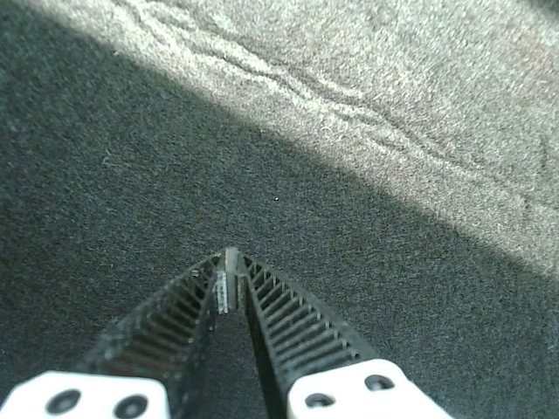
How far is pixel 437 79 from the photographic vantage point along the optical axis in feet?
0.571

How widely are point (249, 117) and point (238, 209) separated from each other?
0.042m

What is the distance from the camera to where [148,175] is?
177 millimetres

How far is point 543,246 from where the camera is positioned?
187 millimetres

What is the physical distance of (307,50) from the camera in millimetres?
169

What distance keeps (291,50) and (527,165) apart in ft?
0.392

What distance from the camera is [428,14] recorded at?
0.168 metres

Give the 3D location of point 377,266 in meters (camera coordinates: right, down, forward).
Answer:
(0.051, 0.030, 0.188)

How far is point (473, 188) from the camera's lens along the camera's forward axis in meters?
0.184

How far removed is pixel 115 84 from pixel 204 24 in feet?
0.149

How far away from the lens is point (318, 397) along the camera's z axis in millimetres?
75

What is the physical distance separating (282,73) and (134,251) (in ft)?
0.342

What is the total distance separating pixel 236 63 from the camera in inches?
6.66

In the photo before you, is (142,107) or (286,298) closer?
(286,298)

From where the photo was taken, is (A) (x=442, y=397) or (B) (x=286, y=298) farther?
(A) (x=442, y=397)

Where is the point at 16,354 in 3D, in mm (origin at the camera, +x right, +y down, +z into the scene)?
(-123, 73, 192)

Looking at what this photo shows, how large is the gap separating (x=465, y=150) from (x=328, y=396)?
0.477ft

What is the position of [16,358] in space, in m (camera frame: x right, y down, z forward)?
(-0.123, 0.075, 0.193)

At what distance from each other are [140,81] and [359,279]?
0.133 metres

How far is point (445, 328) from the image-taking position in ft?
0.637
